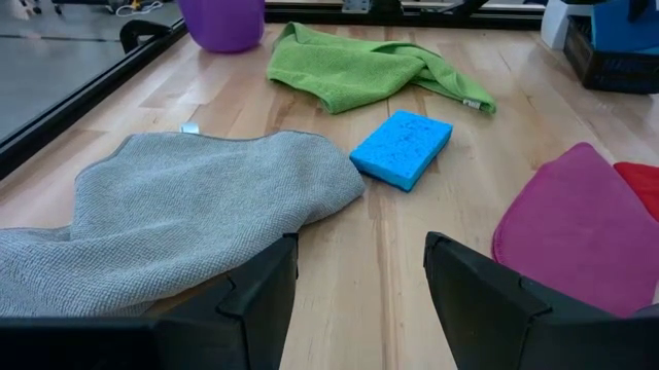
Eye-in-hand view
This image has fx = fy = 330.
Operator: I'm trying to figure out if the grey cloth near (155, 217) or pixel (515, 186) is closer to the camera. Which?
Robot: the grey cloth near (155, 217)
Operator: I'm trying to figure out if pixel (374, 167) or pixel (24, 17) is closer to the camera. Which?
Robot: pixel (374, 167)
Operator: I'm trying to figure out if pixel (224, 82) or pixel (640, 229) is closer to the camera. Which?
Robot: pixel (640, 229)
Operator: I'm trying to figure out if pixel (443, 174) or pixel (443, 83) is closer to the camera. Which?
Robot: pixel (443, 174)
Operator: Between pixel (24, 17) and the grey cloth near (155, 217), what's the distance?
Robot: ~175.0 inches
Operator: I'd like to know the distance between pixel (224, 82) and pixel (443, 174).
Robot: ~12.5 inches
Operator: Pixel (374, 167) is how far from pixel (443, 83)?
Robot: ~7.8 inches
